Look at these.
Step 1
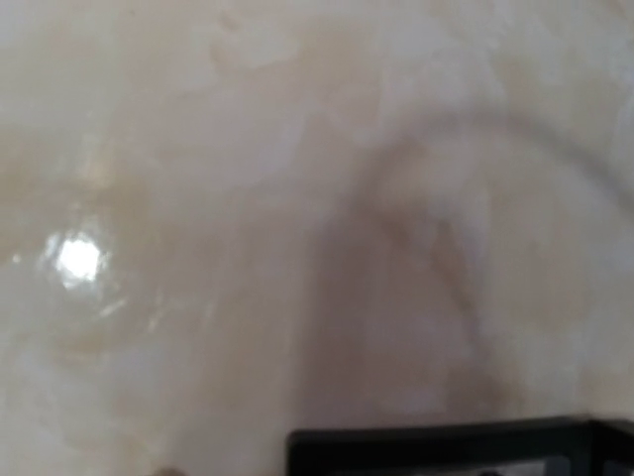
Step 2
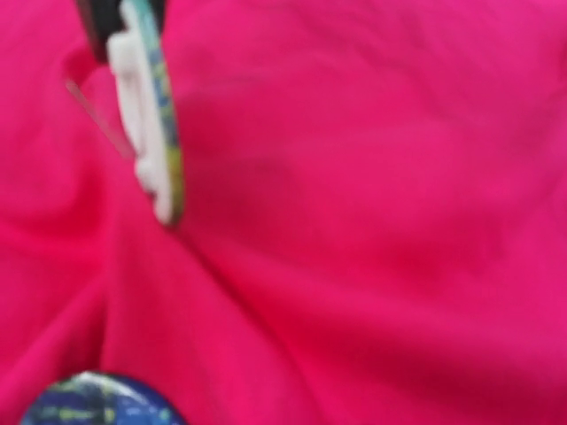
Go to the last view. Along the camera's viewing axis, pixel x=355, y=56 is 19.6 cm out.
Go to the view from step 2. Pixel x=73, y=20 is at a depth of 20.7 cm.
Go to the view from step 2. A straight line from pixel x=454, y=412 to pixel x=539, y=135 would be 12.3 cm long.
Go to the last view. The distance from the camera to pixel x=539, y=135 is 16.8 cm.
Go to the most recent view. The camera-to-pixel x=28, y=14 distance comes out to 21.3 cm.
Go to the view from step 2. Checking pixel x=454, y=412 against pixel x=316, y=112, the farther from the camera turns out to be pixel x=316, y=112.
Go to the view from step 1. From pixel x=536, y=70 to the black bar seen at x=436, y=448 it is 9.2 cm.
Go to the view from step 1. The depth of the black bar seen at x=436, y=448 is 9.8 cm.
